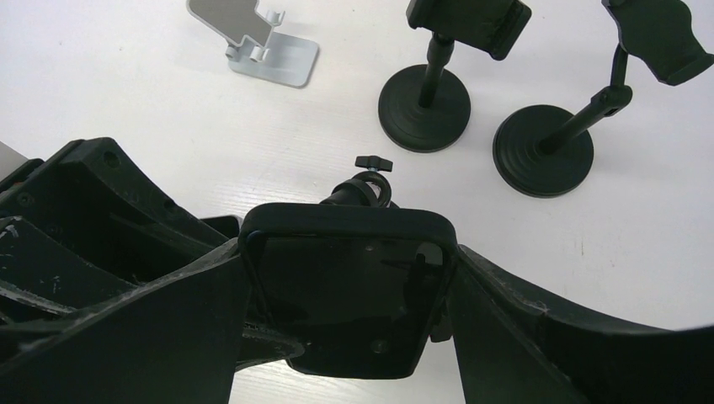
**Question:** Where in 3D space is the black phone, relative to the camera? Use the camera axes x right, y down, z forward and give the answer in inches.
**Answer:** [0.0, 0.9, 4.9]

